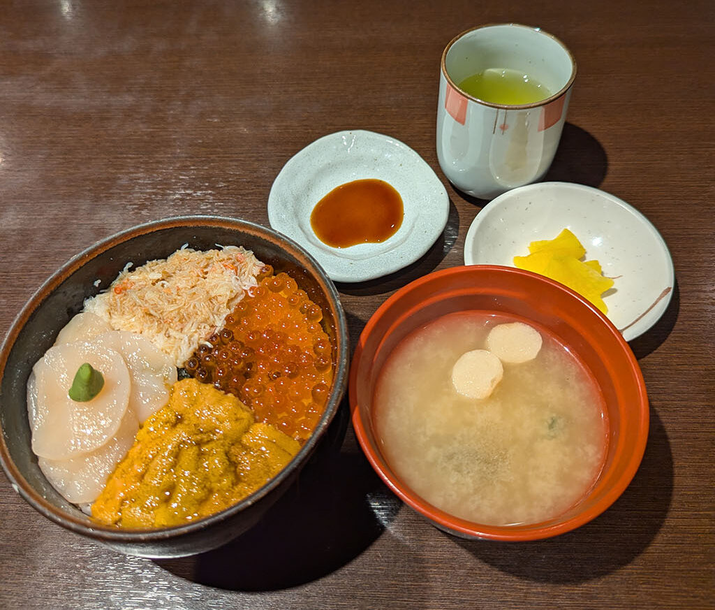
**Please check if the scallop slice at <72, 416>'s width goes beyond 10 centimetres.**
No.

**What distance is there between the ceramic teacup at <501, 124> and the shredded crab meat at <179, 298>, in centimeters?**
16.0 centimetres.

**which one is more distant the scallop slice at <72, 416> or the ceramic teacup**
The ceramic teacup.

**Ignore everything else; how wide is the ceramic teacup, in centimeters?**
6.0 centimetres.

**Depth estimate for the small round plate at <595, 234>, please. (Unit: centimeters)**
38.3 centimetres.

